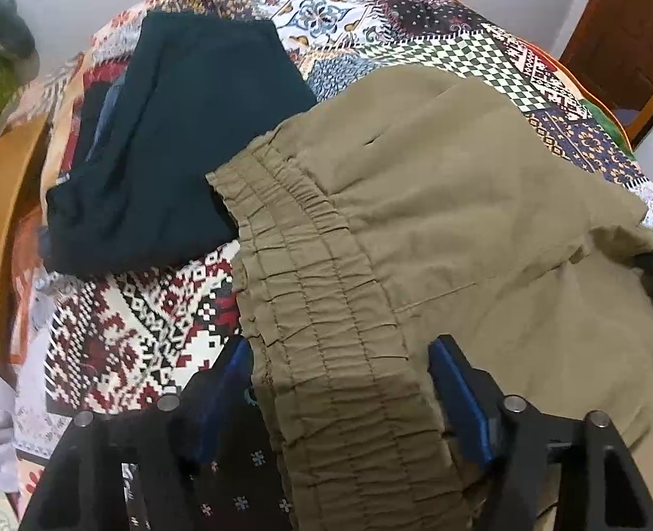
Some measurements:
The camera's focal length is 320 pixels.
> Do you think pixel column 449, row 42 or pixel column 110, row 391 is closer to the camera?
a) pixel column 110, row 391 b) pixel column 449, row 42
a
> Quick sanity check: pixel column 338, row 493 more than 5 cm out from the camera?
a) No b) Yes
b
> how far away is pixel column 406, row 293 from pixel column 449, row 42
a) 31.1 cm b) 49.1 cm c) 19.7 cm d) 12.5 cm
b
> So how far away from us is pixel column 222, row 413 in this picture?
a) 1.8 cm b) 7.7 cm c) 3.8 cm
b
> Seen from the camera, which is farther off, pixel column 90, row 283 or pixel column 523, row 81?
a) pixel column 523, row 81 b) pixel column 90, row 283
a
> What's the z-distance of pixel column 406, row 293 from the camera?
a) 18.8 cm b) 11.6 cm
b
